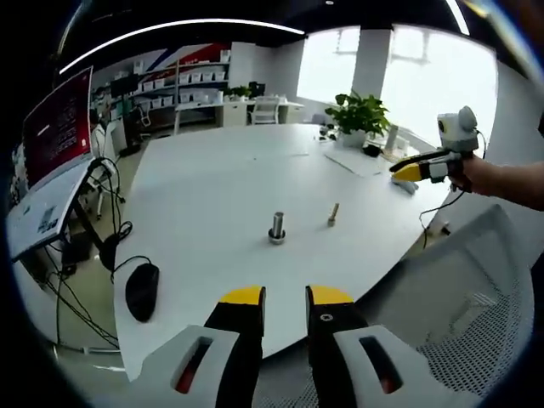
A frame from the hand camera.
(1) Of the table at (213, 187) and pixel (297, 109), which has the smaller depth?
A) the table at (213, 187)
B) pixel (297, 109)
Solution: A
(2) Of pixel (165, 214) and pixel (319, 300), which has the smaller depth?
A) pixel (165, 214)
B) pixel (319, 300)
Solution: B
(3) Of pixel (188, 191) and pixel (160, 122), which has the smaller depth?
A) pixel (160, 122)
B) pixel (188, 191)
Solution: B
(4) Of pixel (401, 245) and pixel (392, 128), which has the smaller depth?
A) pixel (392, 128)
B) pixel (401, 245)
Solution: B
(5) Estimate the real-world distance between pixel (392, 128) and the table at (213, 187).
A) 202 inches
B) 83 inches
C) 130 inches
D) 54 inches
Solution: D
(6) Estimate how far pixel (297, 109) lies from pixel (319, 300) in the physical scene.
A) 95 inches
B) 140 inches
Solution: A
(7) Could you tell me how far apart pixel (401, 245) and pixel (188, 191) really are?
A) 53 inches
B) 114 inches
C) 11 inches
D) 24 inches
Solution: D
